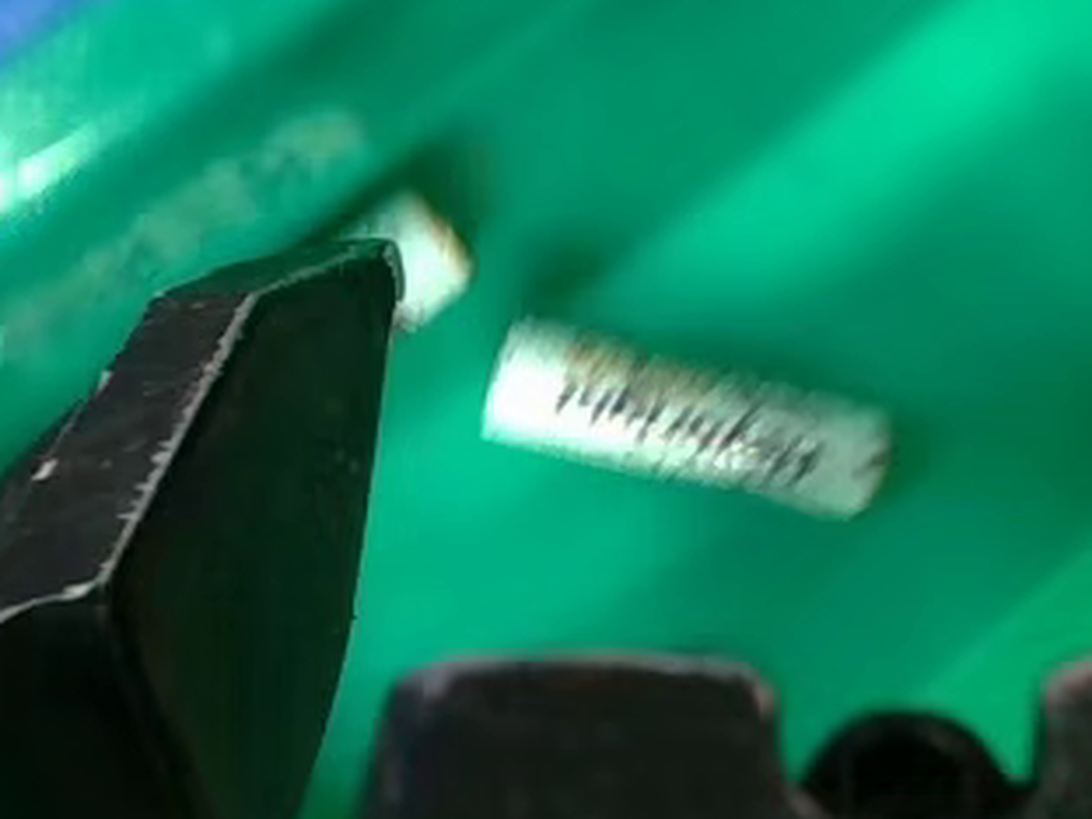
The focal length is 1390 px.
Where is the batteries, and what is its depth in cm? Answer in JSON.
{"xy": [684, 421], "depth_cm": 17.5}
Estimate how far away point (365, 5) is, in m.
0.105
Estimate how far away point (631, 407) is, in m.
0.174
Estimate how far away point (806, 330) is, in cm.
17.9
